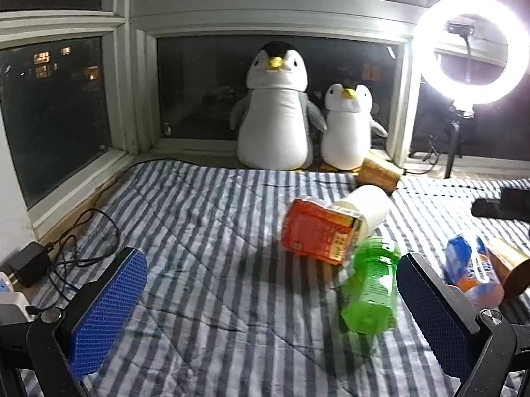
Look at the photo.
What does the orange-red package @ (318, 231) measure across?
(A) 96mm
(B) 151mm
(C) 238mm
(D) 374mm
A
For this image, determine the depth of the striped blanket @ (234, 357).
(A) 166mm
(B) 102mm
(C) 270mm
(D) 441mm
C
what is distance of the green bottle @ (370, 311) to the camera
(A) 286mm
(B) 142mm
A
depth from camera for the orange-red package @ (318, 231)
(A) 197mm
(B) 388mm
B
